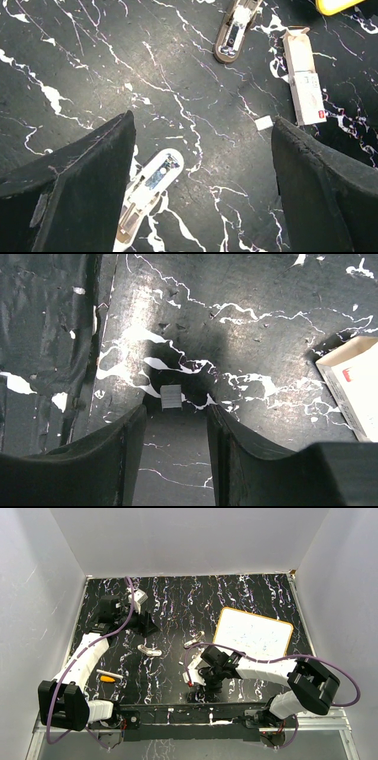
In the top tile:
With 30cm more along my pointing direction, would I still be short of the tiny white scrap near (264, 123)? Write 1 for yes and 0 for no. 0
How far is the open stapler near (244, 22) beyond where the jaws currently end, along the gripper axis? 19.1cm in the pointing direction.
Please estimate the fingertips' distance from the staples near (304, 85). Approximately 23.4cm.
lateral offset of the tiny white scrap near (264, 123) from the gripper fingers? 6.4cm to the right, more or less.
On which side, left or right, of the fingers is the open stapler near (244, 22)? It's right for the open stapler near (244, 22).
